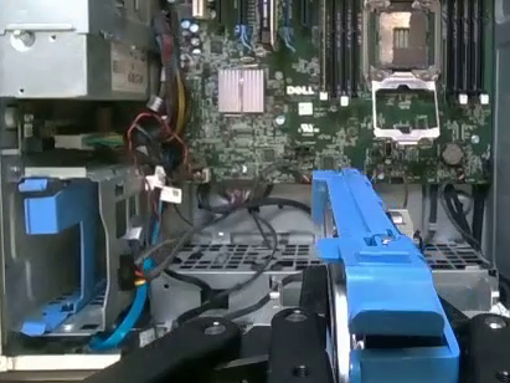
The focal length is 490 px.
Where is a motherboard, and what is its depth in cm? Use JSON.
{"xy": [335, 41], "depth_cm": 48.5}
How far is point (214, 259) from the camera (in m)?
0.454
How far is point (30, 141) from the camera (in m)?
0.368
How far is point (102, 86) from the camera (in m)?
0.365
